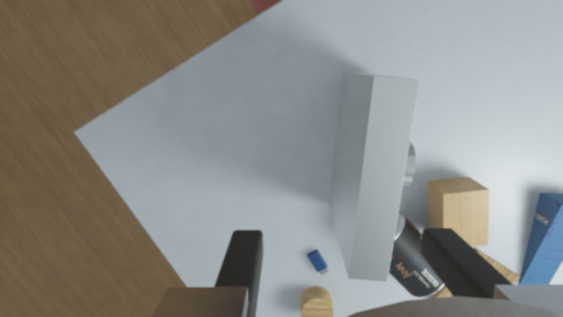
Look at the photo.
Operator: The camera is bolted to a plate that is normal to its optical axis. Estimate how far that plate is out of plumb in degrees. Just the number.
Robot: 75
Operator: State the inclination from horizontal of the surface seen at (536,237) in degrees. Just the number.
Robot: 90
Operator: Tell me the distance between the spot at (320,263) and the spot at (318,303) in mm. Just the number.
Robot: 60
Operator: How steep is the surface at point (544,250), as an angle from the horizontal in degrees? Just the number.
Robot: 15
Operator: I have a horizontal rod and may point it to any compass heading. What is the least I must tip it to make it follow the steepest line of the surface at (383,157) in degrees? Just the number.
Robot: 0
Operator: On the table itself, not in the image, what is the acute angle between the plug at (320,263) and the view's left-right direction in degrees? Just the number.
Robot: 60
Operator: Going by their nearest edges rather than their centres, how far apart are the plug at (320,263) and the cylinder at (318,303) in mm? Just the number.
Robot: 24
